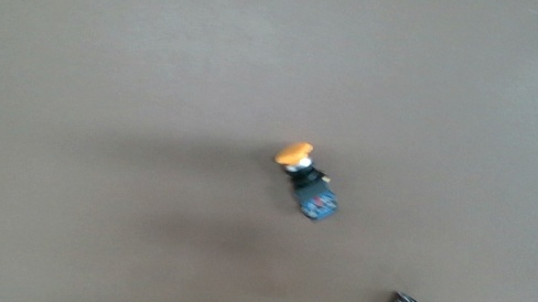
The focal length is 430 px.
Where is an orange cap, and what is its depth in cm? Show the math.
Pixel: (292, 154)
Edge pixels: (280, 163), (307, 143)
Size in the image = sqrt((307 - 280)^2 + (163 - 143)^2) = 34 px
Physical size: about 3.6 cm
Distance from the camera = focal length * physical size / size in the image = 430 * 3.6 / 34 = 45.5 cm
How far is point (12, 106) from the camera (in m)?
0.464
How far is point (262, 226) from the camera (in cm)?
48.8
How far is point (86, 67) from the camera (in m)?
0.455
